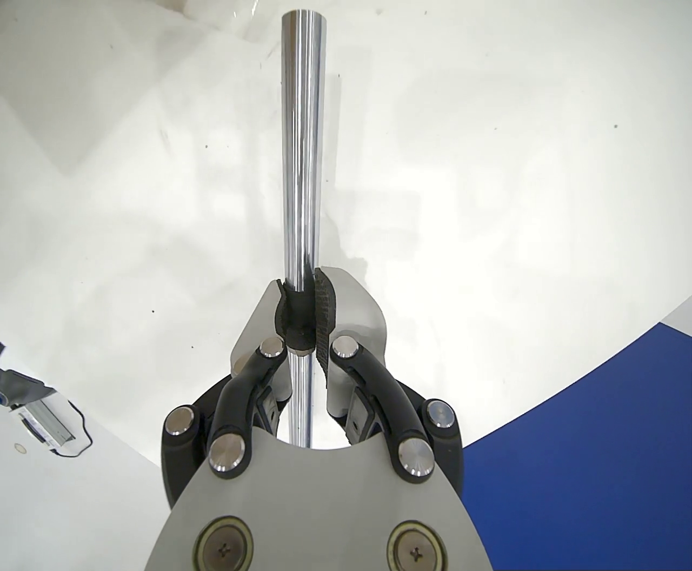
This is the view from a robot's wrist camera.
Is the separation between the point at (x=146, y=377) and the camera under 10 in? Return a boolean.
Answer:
true
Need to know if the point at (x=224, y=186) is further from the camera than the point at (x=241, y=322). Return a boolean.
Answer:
false
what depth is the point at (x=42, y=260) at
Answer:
around 5.9 in
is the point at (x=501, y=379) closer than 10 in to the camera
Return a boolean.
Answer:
true
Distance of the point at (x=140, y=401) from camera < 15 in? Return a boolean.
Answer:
true
